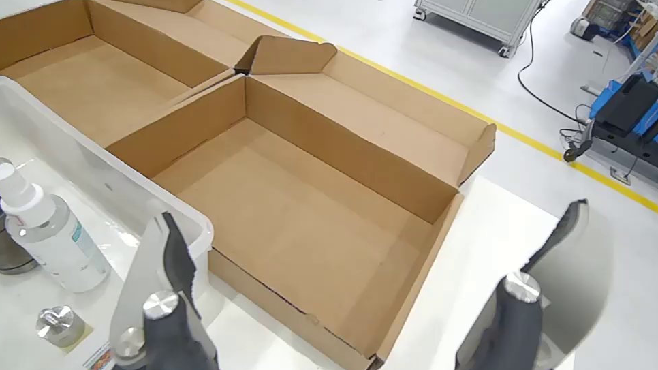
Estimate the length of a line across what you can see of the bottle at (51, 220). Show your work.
Actual span ≈ 4.1 cm
Edges: (25, 248), (67, 205)
Span in the image = sqrt((67 - 25)^2 + (248 - 205)^2) = 60 px
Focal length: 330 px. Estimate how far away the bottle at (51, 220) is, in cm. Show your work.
Depth = focal length * actual span / span in the image = 330 * 4.1 / 60 = 22.5 cm
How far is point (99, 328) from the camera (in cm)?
26.6
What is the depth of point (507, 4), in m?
2.176
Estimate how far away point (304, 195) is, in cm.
40.4
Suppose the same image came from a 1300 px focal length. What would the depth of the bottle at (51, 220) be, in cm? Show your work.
Depth = focal length * actual span / span in the image = 1300 * 4.1 / 60 = 88.8 cm
